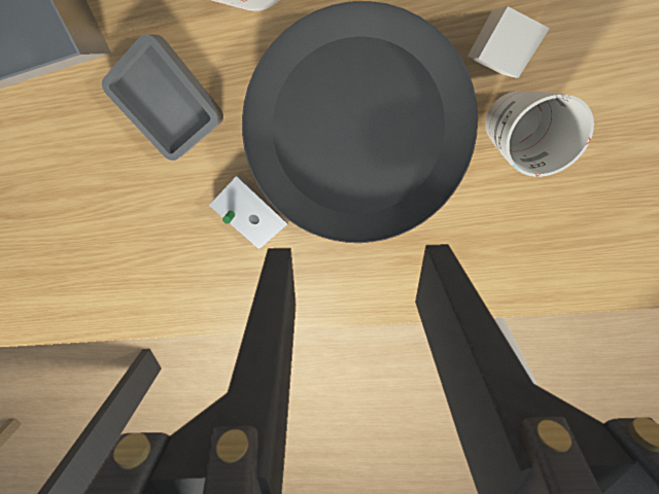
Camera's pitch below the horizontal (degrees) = 59
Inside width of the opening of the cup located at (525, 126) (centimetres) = 4.6
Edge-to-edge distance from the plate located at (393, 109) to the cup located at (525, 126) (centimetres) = 1.0
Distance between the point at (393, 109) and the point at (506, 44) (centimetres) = 8.2
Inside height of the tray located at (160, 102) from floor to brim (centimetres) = 0.8
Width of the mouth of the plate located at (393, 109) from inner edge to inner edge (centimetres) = 17.4
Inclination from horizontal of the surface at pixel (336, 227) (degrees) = 49
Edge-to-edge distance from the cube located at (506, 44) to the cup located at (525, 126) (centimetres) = 1.1
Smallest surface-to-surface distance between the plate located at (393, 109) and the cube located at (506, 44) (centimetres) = 0.7
